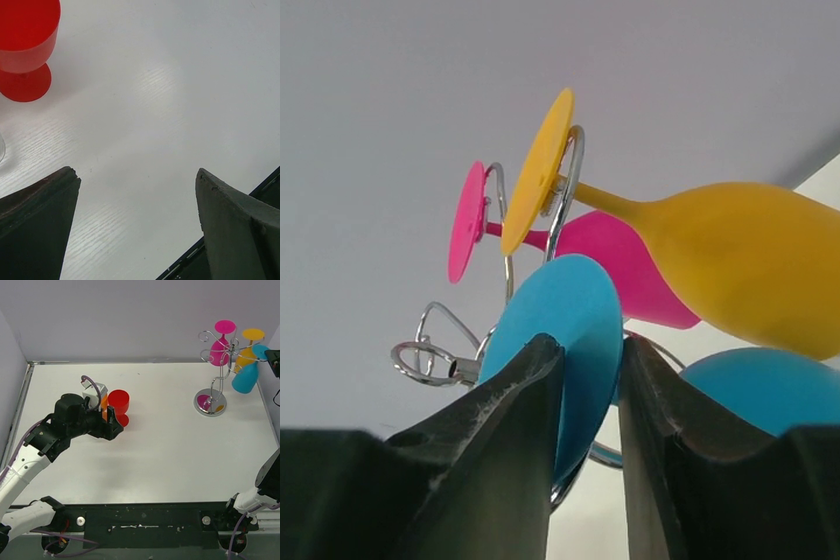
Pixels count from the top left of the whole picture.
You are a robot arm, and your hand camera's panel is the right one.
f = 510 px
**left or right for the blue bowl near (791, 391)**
Right

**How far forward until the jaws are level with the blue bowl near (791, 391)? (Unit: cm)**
1.2cm

